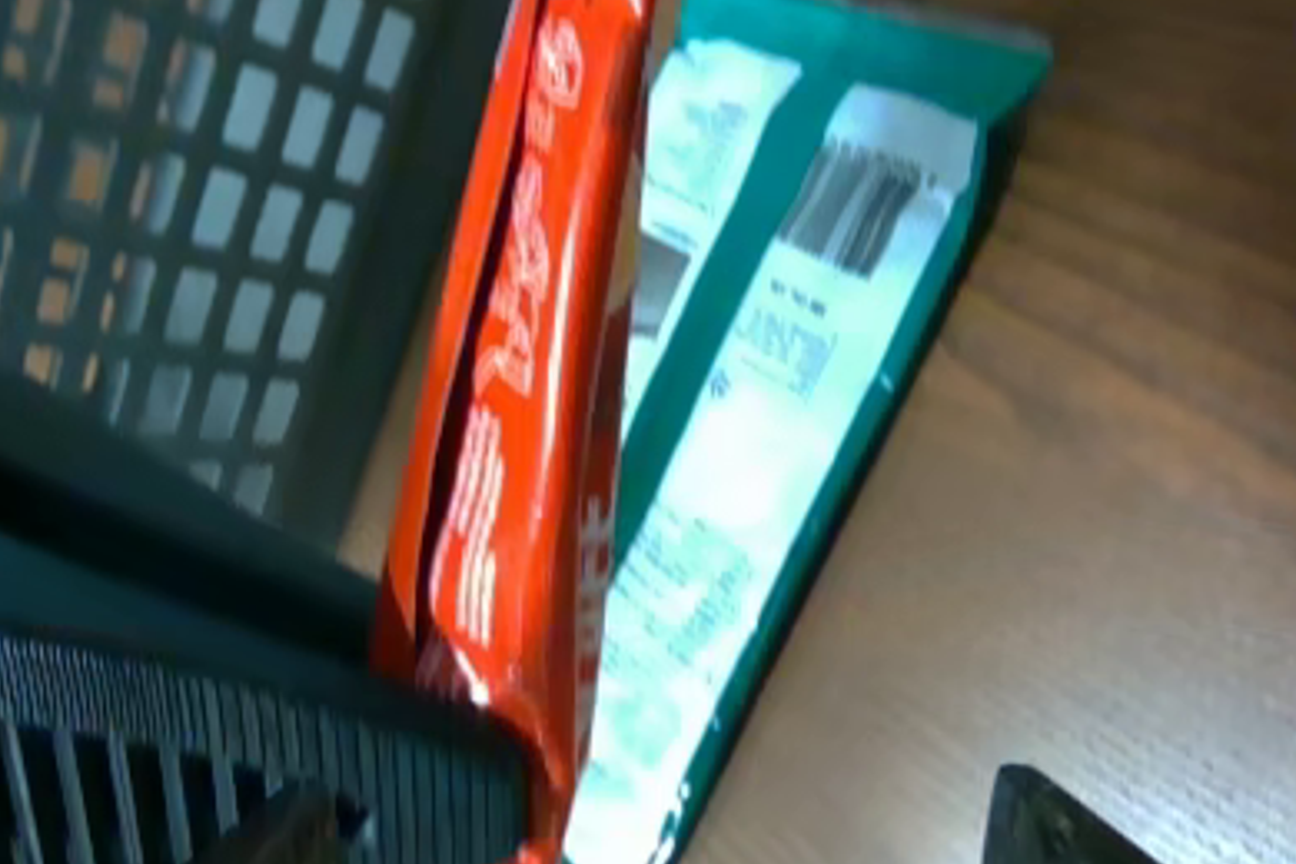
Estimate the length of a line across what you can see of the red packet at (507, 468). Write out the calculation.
True span ≈ 2.0 cm
Opposite edges: (409, 456), (613, 481)
Span in pixels = √((613 − 409)² + (481 − 456)²) = 206 px
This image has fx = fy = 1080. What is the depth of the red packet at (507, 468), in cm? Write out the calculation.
Distance = focal length × true span ÷ span in pixels = 1080 × 2.0 ÷ 206 = 10.5 cm
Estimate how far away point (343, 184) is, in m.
0.40
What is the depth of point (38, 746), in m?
0.10
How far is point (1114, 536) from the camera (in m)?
0.24
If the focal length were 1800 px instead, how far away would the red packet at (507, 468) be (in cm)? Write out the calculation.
Distance = focal length × true span ÷ span in pixels = 1800 × 2.0 ÷ 206 = 17.5 cm
